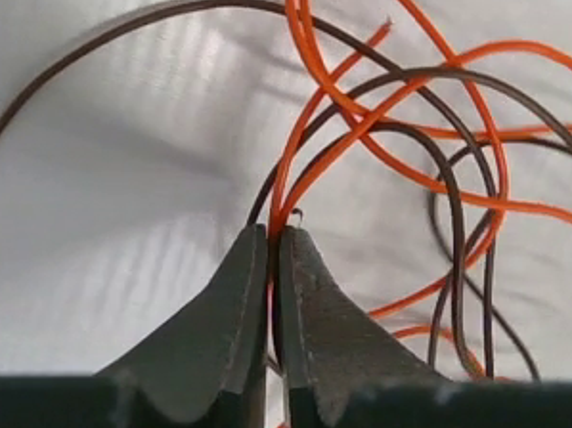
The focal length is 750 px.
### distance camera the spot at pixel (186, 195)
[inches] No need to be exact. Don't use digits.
Six inches.

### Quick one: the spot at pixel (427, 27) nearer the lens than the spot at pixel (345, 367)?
Nope.

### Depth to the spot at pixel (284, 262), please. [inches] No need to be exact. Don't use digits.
Five inches.

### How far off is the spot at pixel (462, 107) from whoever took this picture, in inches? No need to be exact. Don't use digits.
Seven inches.

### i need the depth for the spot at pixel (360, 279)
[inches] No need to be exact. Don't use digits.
Seven inches.

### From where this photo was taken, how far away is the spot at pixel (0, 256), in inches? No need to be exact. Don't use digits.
Six inches.

